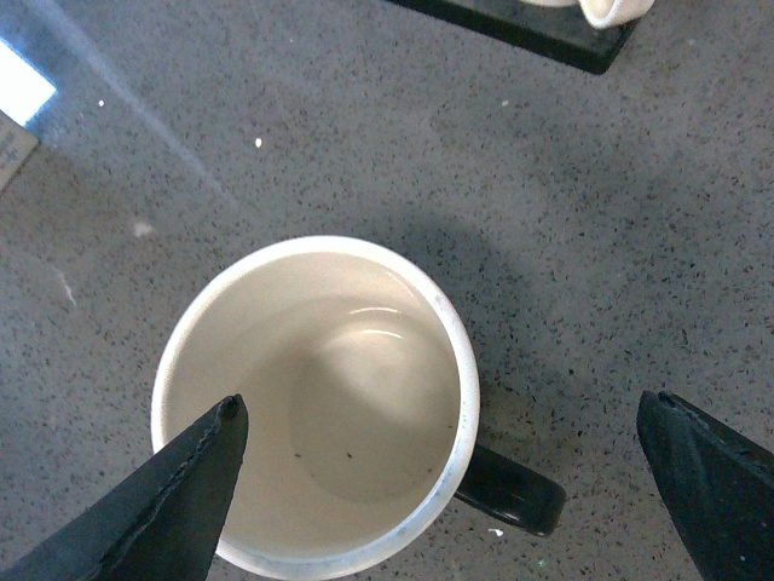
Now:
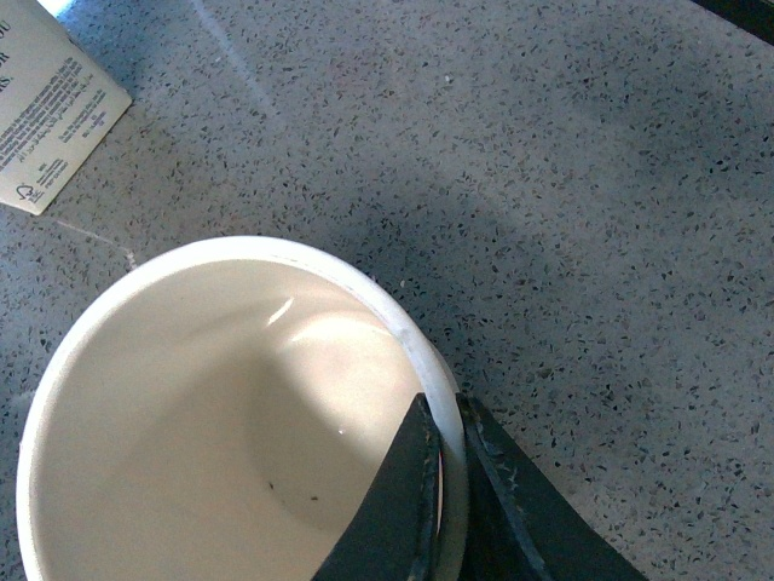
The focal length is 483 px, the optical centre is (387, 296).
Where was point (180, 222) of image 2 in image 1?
[83, 221]
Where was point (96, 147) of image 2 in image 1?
[12, 177]
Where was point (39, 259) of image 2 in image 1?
out of view
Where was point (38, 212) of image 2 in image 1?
out of view
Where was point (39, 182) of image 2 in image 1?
out of view
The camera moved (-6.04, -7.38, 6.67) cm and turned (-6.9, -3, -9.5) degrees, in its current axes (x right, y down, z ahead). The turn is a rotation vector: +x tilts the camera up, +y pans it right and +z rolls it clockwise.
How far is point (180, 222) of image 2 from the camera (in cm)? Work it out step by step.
Same point in image 1: (83, 221)
Lens distortion: small
Without the rotation = (83, 221) rotated by (6.9, 3, 9.5) degrees = (129, 116)
Shift in y = 116 - 222 = -106 px
Pixels from centre = 116 - 296 = -180 px
Depth = (focal length × move down - pixels from centre × move ahead) / shift = (483 × (-7.38) - (-180) × 6.67) / (-106) = (-3564.54 - (-1200.6)) / (-106) = -2363.94 / (-106) = 22.3 cm
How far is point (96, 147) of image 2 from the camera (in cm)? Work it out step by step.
Same point in image 1: (12, 177)
Lens distortion: small
Without the rotation = (12, 177) rotated by (6.9, 3, 9.5) degrees = (65, 59)
Shift in y = 59 - 147 = -88 px
Pixels from centre = 59 - 296 = -237 px
Depth = (focal length × move down - pixels from centre × move ahead) / shift = (483 × (-7.38) - (-237) × 6.67) / (-88) = (-3564.54 - (-1580.79)) / (-88) = -1983.75 / (-88) = 22.5 cm
